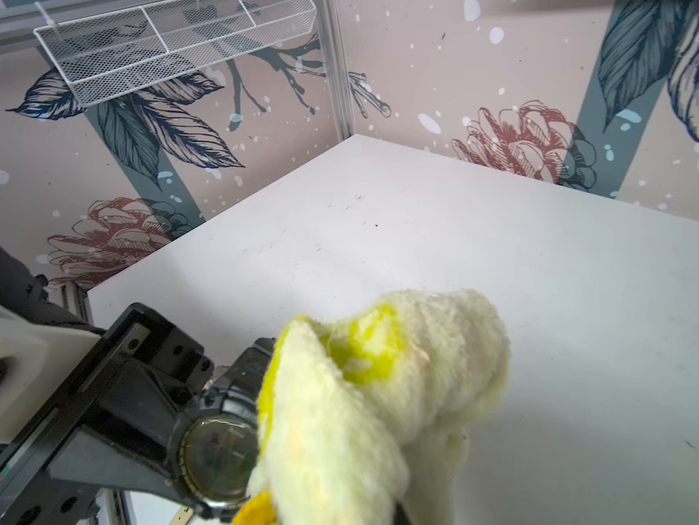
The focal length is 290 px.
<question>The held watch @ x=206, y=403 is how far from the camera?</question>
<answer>The camera sees the held watch @ x=206, y=403 at a depth of 12.4cm.</answer>
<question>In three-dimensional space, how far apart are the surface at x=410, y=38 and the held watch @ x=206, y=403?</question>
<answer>The straight-line distance between the surface at x=410, y=38 and the held watch @ x=206, y=403 is 71.2cm.</answer>
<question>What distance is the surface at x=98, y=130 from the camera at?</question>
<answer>Seen from the camera, the surface at x=98, y=130 lies at a depth of 51.8cm.</answer>
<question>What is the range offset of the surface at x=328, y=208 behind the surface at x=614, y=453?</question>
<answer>Measured from the camera, the surface at x=328, y=208 sits behind the surface at x=614, y=453 by 33.6cm.</answer>
